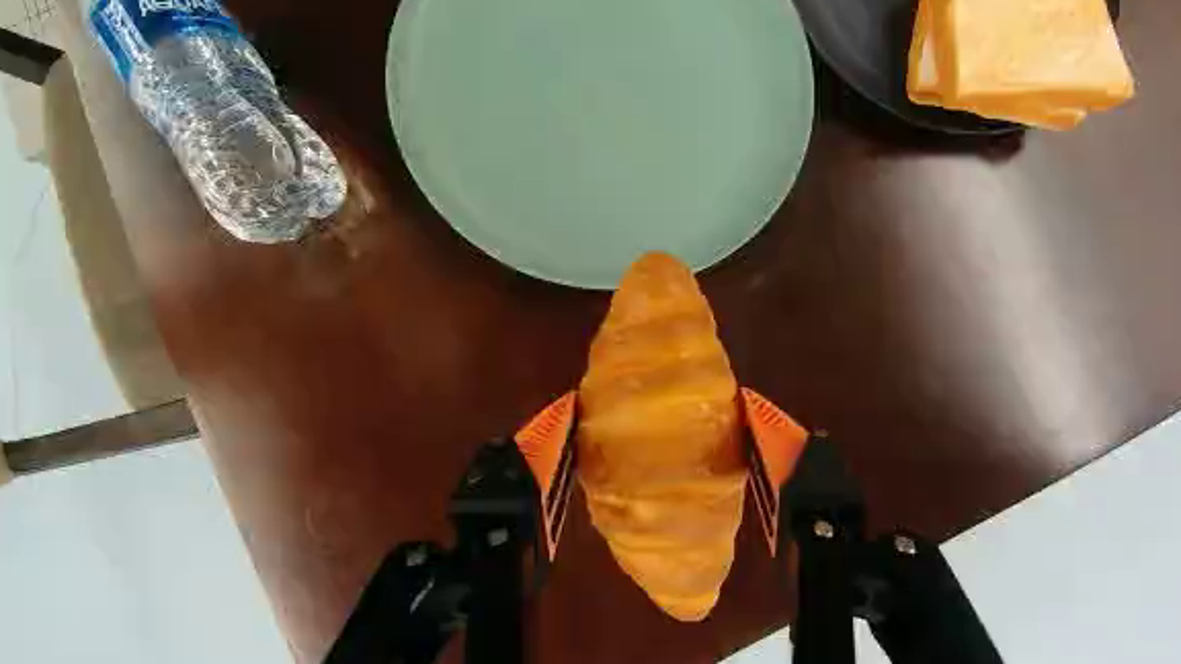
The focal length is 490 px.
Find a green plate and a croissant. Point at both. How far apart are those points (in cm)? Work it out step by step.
Green plate: at (599, 66), depth ≈ 30.7 cm
Croissant: at (663, 476), depth ≈ 16.7 cm
Offset across the image ≈ 21.9 cm
Depth offset = 30.7 − 16.7 = 14.0 cm
Distance = √(offset across the image² + depth offset²) = √(21.9² + 14.0²) = 26.0 cm
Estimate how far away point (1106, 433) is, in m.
0.331
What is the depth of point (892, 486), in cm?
31.5
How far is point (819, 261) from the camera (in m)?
0.319
